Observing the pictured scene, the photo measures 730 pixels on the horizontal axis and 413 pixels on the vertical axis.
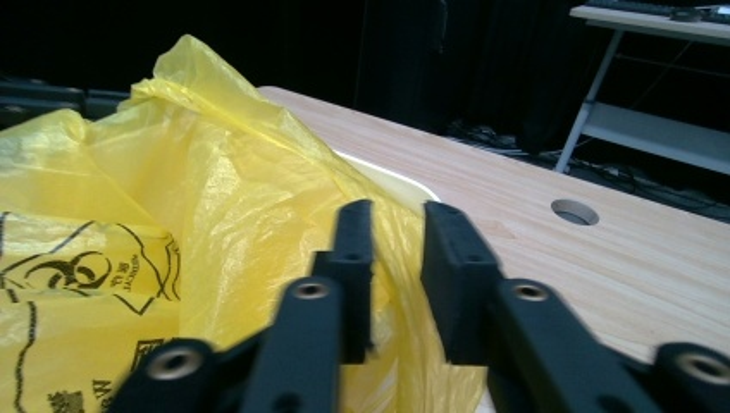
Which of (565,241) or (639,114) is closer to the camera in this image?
(565,241)

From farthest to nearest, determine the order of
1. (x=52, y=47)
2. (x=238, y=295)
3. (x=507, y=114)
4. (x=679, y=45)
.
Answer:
(x=507, y=114) → (x=679, y=45) → (x=52, y=47) → (x=238, y=295)

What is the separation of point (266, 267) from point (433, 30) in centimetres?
148.8

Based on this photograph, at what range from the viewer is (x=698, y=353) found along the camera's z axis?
5.7cm

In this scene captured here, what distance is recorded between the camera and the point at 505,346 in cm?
6.7

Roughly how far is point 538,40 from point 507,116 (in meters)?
0.412

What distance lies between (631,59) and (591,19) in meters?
0.533

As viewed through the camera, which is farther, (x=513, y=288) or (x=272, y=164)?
(x=272, y=164)

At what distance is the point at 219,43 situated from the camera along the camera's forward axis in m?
1.296

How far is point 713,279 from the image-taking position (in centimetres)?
33.5

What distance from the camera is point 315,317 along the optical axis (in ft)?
0.203

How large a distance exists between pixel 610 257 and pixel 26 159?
1.422 ft

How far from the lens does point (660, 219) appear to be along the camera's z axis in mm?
409

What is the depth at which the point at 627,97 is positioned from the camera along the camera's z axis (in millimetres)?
1625

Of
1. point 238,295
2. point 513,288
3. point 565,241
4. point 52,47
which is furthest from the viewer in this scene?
point 52,47

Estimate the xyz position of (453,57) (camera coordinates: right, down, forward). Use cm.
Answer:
(41.3, -68.8, 172.4)

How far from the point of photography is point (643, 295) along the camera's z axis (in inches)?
12.35

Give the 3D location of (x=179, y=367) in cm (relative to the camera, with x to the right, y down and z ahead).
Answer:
(-2.8, 2.4, 5.6)

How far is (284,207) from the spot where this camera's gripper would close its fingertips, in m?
0.063

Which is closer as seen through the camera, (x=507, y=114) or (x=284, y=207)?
(x=284, y=207)

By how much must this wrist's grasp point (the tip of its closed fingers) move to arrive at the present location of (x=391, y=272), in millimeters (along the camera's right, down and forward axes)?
(-1, 14, 1)

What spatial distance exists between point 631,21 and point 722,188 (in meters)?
1.031

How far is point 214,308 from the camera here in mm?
128

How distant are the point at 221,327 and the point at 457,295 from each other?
0.083m

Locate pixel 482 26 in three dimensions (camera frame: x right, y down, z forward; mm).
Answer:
(590, -894, 1851)

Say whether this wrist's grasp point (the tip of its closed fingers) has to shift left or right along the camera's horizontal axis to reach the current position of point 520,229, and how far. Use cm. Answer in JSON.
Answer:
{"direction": "right", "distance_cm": 15.0}

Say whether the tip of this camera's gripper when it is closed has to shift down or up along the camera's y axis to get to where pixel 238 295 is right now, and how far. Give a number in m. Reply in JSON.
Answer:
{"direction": "down", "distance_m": 0.024}
